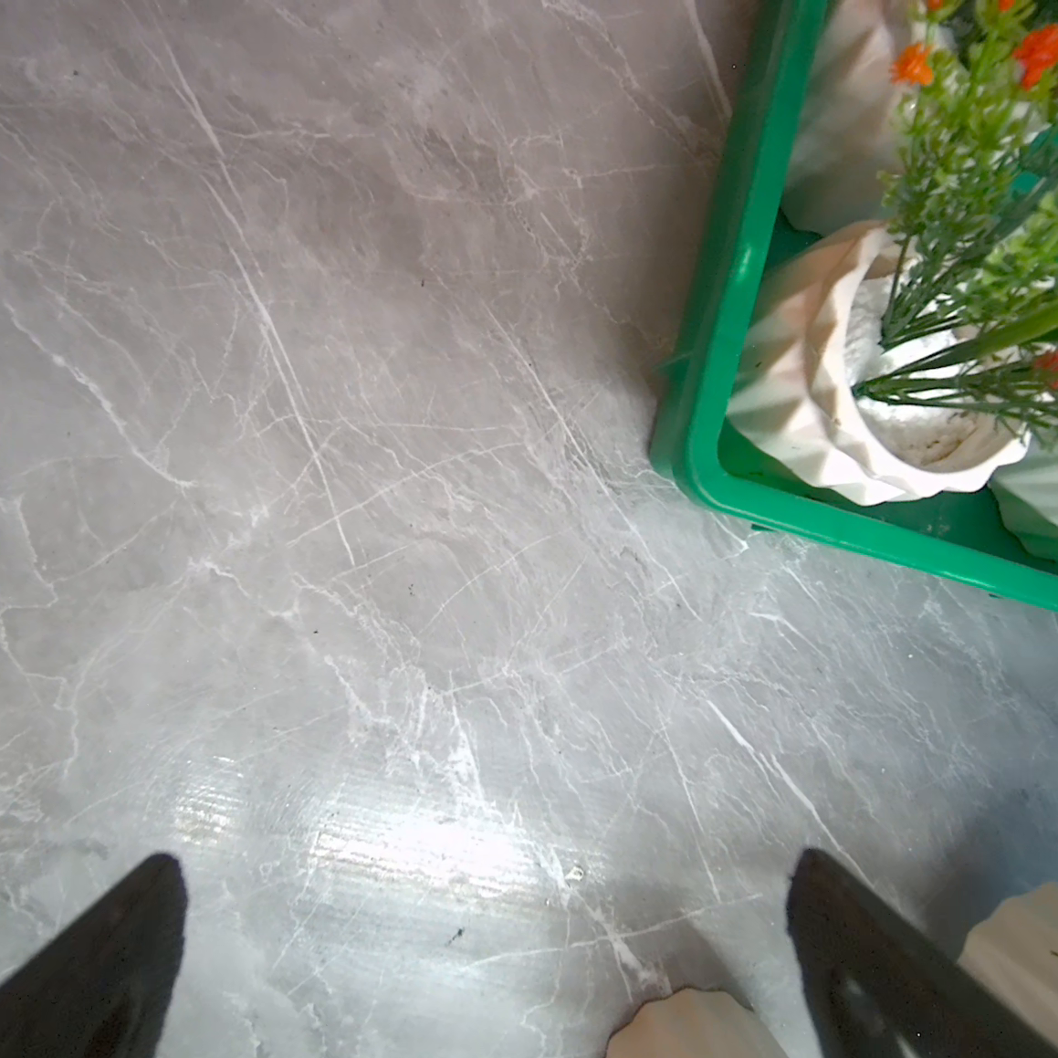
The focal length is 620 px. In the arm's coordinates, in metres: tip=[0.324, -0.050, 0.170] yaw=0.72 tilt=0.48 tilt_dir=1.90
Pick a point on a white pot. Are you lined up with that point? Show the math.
White pot: pixel (888, 454)
Going straight down, the gripper lands at: (417, 660)
Gap right in the picture ~ 0.136 m
Gap up in the picture ~ 0.071 m
Picture right, in the arm's axes = (cos(yaw), sin(yaw)) = (cos(0.72), sin(0.72)) = (0.752, 0.659)
Picture up, in the arm's axes = (-sin(yaw), cos(yaw)) = (-0.659, 0.752)
Move = gap right * picture right + gap up * picture up = 0.136 * (0.752, 0.659) + 0.071 * (-0.659, 0.752) = (0.055, 0.143) m
Target = tip + move = (0.324, -0.050) + (0.055, 0.143) = (0.379, 0.093) m
Distance to move = sqrt(0.055**2 + 0.143**2) = 0.153 m
Lined up (within 0.02 m)? 0.153 >= 0.02, so no
